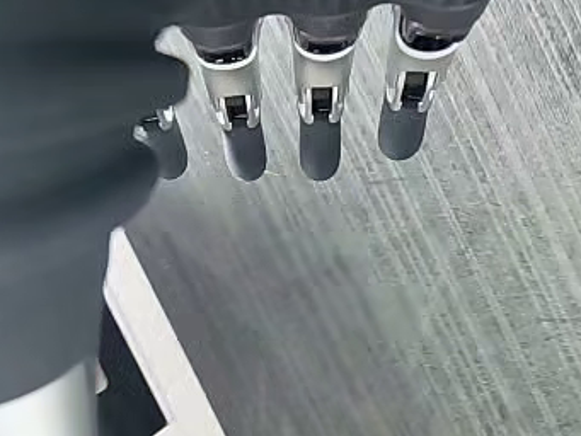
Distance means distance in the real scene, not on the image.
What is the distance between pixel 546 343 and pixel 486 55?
404mm

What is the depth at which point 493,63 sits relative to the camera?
0.695m

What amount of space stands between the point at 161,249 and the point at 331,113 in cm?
120.3

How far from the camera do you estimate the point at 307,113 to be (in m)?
0.185

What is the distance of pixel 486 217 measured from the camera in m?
0.761

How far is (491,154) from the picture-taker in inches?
28.76

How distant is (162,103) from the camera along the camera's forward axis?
67mm

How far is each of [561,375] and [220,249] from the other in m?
0.726

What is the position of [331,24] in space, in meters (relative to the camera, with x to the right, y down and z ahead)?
(0.010, -0.050, 0.139)

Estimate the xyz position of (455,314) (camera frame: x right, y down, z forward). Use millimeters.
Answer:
(260, 152, 843)

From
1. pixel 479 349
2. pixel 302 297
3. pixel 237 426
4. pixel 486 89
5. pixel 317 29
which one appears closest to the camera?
pixel 317 29

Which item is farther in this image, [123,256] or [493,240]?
[123,256]

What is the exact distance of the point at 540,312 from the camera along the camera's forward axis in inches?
29.41

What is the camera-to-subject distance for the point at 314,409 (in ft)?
3.821

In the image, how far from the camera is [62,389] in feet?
0.203

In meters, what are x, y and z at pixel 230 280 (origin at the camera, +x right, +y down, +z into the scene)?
(-0.138, 0.144, 1.228)

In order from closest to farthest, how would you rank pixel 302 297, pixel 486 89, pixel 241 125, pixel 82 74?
1. pixel 82 74
2. pixel 241 125
3. pixel 486 89
4. pixel 302 297

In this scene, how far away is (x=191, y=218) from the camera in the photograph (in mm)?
1226

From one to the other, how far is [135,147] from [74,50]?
16mm

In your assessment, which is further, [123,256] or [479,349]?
[123,256]

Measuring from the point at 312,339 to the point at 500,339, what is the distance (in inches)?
15.94

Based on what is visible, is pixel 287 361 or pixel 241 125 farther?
pixel 287 361

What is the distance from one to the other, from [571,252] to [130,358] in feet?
2.466
